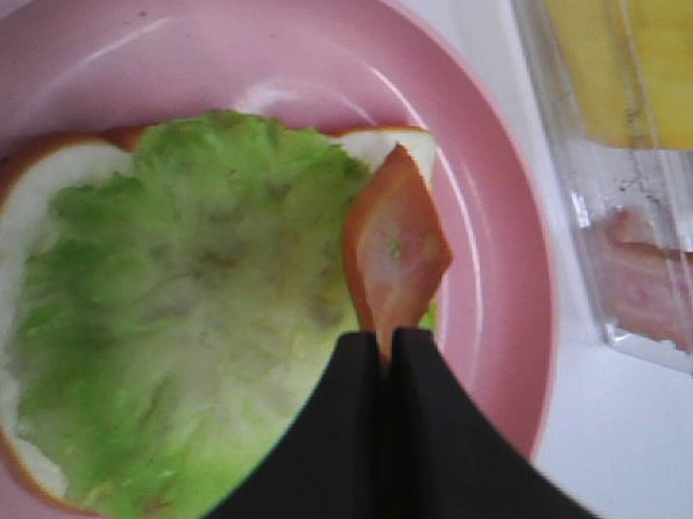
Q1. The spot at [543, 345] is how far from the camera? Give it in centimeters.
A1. Close to 25.0cm.

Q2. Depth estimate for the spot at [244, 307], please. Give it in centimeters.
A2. Around 18.8cm.

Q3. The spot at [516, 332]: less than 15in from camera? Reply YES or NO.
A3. YES

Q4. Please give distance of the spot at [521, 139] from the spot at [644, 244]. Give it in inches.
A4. I'd say 2.5in.

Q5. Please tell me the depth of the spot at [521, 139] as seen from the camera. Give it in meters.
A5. About 0.287m.

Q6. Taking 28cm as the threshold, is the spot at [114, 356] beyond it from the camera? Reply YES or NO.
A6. NO

